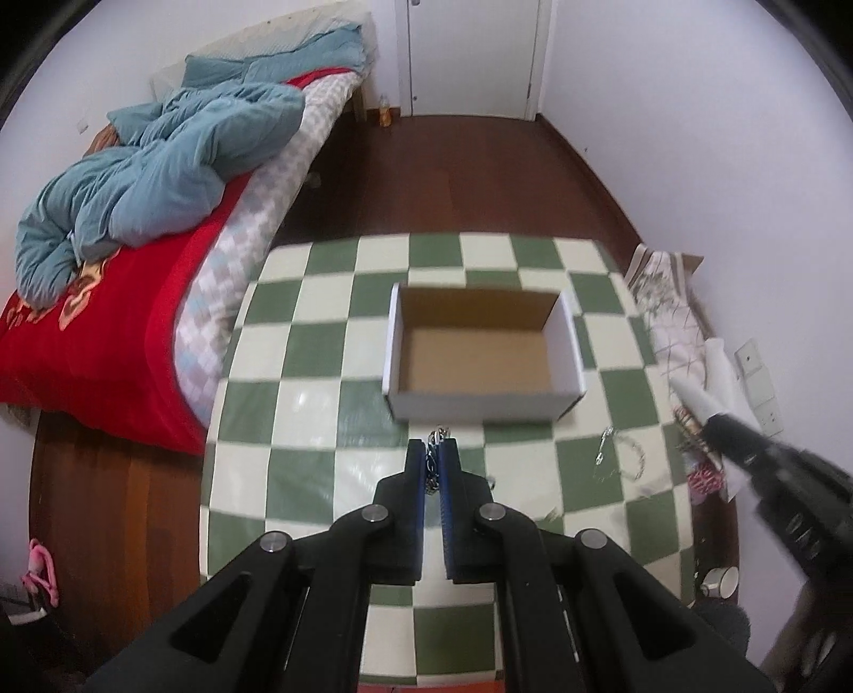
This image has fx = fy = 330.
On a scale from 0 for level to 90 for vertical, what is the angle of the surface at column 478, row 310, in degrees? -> 87°
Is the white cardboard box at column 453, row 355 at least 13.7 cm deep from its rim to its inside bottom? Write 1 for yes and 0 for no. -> 0
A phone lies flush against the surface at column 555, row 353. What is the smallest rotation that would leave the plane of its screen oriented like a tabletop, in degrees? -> 88°
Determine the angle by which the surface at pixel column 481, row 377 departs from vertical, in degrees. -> 90°
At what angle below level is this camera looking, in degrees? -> 59°
